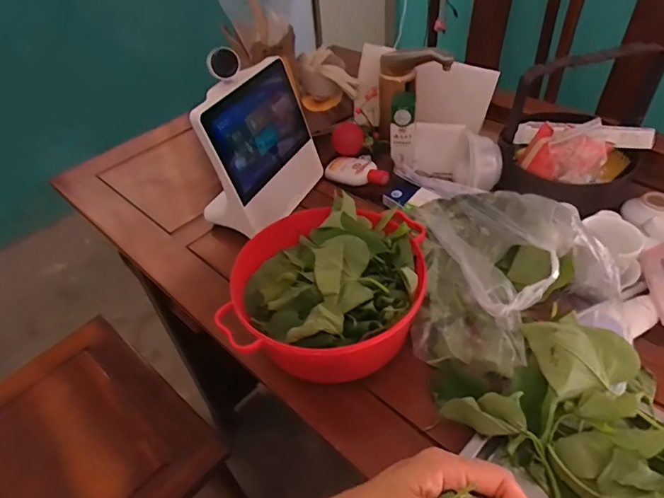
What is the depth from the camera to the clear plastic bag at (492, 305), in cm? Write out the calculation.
Edge pixels: (426, 289), (621, 289)
Real span parallel to the image plane ~ 21.9 cm
Span in the image = 621 - 426 = 195 px
Focal length ~ 460 px
Depth = focal length * real span / span in the image = 460 * 21.9 / 195 = 51.7 cm
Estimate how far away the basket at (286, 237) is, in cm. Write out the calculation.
Edge pixels: (216, 311), (418, 311)
Real span parallel to the image plane ~ 23.0 cm
Span in the image = 418 - 216 = 202 px
Depth = focal length * real span / span in the image = 460 * 23.0 / 202 = 52.4 cm
